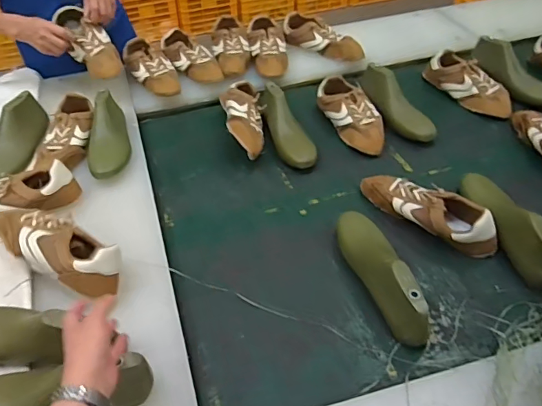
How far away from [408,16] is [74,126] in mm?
1136

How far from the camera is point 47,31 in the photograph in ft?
3.583

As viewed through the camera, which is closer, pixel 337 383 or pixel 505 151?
pixel 337 383

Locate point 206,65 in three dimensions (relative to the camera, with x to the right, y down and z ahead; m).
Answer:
(-0.170, -0.365, 1.207)

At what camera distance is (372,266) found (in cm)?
76.8

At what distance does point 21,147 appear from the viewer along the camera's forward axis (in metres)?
1.024

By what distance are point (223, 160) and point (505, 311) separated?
2.146ft

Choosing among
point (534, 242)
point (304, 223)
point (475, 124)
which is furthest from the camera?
point (475, 124)

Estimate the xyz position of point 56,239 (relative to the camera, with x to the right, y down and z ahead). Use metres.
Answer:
(-0.341, 0.058, 0.709)

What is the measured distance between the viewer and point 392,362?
725 mm

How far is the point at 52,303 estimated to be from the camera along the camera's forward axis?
0.771 metres

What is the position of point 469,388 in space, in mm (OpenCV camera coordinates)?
(268, 252, 648)

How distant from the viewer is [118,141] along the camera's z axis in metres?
0.989

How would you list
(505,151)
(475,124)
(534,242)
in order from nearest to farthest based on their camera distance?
(534,242) → (505,151) → (475,124)

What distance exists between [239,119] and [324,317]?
50.1 centimetres

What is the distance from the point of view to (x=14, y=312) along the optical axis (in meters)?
0.689

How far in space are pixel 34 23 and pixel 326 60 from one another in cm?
76.9

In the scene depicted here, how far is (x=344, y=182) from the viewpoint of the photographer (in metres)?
1.017

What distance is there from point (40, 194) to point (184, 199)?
0.953ft

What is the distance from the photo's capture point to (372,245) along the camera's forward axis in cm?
76.6

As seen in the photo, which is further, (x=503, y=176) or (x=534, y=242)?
(x=503, y=176)

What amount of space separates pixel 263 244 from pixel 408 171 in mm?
385

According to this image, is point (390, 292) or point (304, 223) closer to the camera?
point (390, 292)
